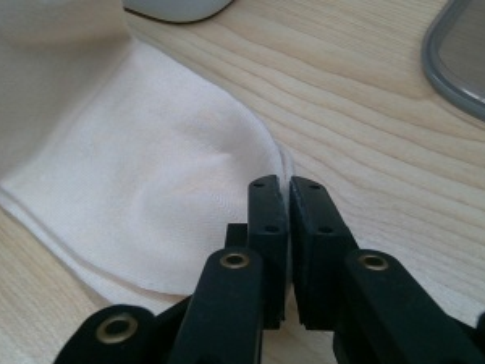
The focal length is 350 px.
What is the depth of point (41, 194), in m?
0.124
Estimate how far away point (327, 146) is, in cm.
14.1
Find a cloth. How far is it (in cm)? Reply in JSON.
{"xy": [109, 146], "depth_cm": 13.2}
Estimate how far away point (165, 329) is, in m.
0.062
